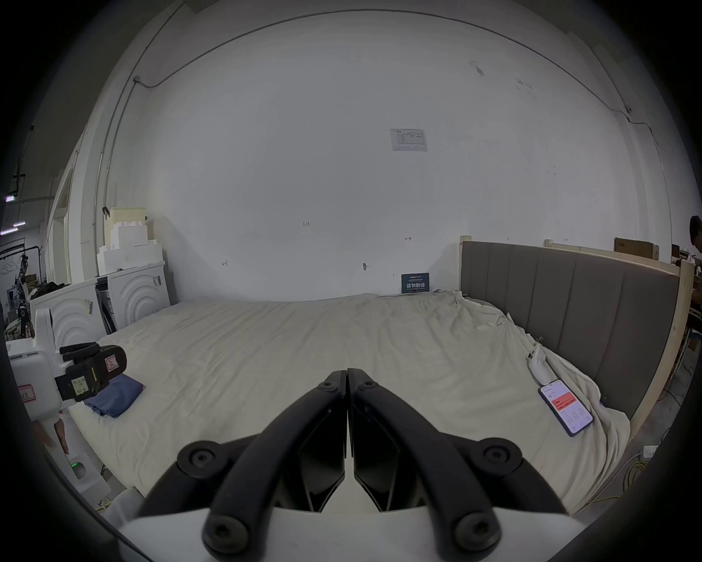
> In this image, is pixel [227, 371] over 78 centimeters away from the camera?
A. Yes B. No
B
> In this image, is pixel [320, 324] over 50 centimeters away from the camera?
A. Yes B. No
A
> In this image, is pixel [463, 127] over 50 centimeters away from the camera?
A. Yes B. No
A
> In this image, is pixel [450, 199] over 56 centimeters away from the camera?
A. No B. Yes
B
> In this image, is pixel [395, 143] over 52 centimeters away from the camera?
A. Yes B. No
A
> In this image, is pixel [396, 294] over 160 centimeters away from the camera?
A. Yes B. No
B
